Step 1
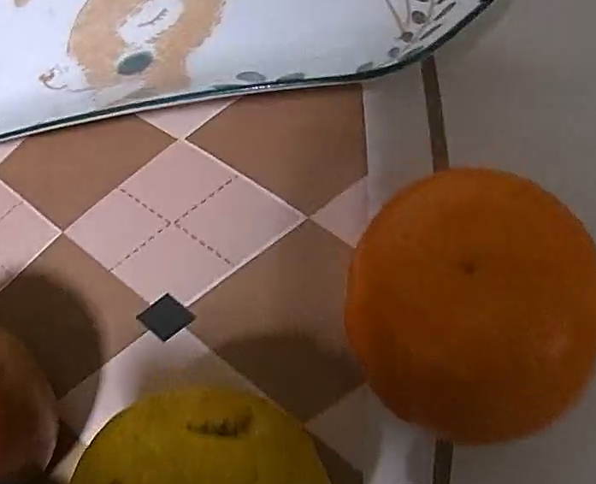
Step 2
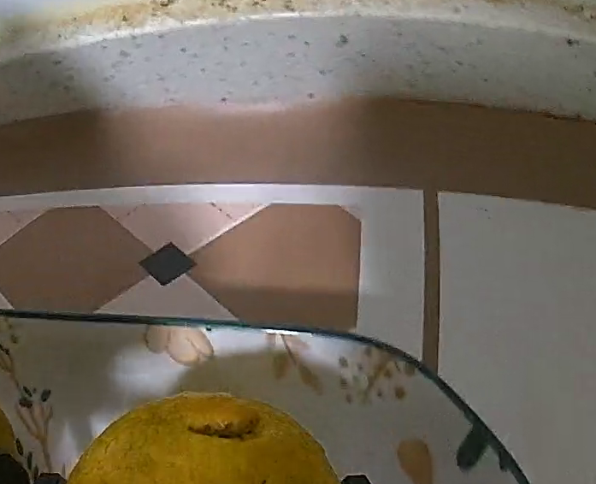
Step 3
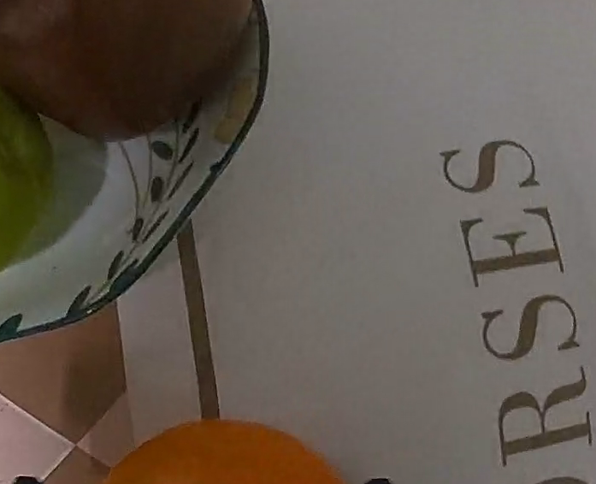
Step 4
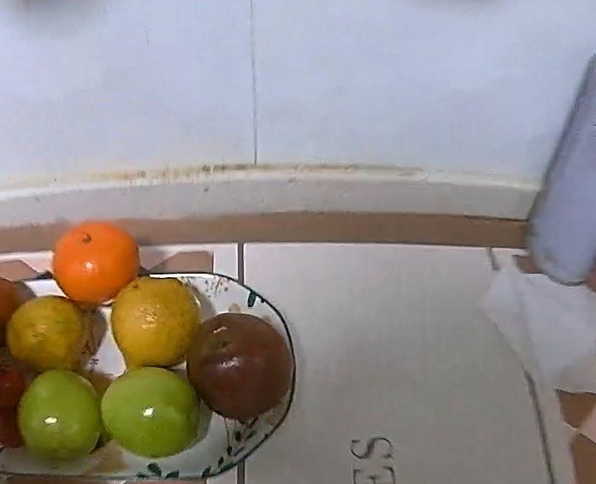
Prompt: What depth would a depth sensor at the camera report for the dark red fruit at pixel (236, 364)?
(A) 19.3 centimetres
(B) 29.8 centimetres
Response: (B)

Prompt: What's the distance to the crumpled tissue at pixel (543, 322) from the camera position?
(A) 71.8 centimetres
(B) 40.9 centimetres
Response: (B)

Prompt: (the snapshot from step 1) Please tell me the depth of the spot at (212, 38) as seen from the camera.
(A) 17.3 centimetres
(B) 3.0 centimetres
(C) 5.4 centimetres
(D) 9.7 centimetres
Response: (A)

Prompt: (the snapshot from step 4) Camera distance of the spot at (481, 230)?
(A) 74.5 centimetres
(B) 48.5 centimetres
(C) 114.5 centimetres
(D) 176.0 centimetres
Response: (B)

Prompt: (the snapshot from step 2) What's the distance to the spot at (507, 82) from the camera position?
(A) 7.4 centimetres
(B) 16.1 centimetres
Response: (B)

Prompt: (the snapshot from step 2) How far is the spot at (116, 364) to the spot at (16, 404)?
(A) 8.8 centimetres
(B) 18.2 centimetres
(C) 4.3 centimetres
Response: (C)

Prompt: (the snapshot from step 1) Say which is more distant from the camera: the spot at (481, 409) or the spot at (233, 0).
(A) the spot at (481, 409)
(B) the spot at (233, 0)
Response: (B)

